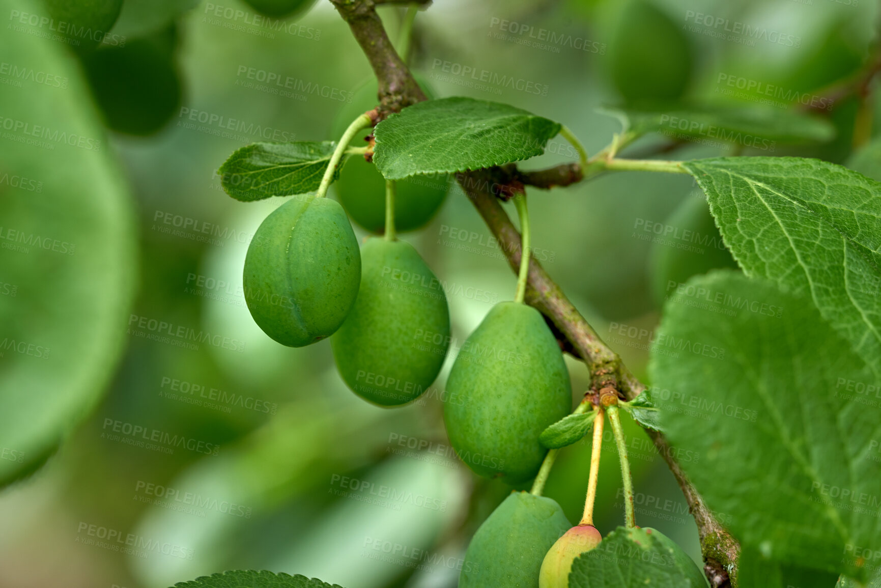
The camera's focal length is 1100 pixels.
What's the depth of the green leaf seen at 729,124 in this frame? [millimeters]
around 258 mm
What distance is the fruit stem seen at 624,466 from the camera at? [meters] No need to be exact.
around 0.18 m
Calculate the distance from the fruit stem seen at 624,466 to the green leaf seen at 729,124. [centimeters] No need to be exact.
around 11 cm
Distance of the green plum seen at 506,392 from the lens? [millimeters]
around 186 mm
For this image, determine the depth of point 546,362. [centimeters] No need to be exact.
around 19 cm
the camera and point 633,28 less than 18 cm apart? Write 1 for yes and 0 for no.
0
